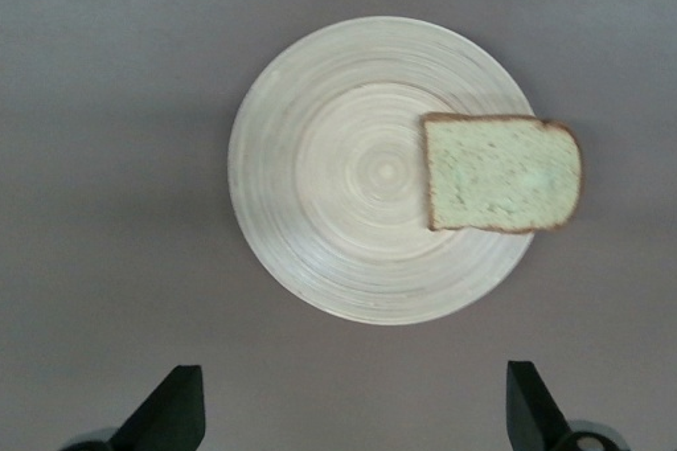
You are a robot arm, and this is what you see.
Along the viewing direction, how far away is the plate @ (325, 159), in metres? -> about 0.512 metres
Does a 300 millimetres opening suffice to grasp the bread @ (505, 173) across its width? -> yes
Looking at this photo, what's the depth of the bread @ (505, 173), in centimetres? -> about 46.8 centimetres
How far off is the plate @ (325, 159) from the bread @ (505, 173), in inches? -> about 6.9 inches
